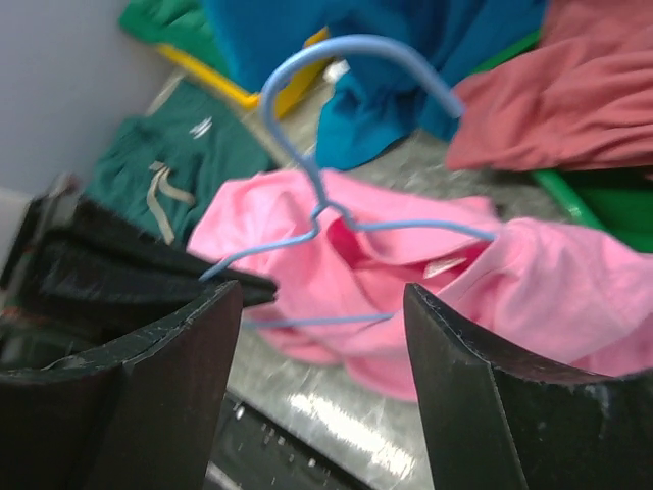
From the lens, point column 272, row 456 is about 391 mm away.
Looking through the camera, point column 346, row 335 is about 347 mm away.
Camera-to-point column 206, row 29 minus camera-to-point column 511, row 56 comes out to 247 mm.
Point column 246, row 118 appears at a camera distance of 590 mm.
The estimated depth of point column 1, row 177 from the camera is 612 mm.
